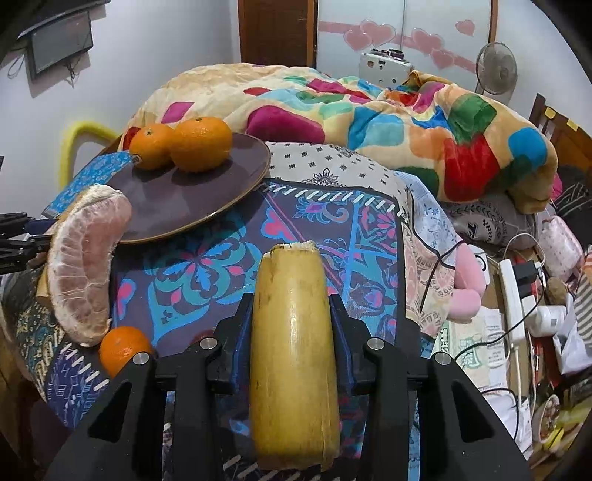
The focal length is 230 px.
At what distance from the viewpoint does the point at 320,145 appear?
0.758ft

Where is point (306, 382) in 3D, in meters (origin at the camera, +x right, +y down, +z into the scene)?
(0.006, 0.051, 0.074)

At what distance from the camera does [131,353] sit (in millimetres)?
86

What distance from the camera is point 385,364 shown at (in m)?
0.066

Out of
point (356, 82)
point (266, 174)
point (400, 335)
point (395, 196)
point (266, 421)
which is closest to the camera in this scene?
point (266, 421)

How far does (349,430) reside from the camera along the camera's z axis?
8.3 centimetres

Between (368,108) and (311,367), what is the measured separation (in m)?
0.534

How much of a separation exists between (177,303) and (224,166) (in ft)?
0.486

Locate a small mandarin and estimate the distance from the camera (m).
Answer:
(124,350), 0.085 m

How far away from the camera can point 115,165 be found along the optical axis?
0.892ft

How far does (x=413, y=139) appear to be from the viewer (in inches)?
14.93

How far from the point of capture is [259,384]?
7.7 cm

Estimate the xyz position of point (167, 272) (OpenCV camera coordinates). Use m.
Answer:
(-0.086, 0.019, 0.146)

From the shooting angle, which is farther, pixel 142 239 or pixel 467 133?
pixel 467 133

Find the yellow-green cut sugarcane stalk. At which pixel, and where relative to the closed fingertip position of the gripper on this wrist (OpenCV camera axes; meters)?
(294, 355), offset (0.001, 0.006, -0.048)

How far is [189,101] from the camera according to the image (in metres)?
0.499

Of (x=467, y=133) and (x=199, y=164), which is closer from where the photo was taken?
(x=199, y=164)

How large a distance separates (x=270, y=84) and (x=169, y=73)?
55.50 inches

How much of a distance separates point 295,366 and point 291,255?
53 millimetres
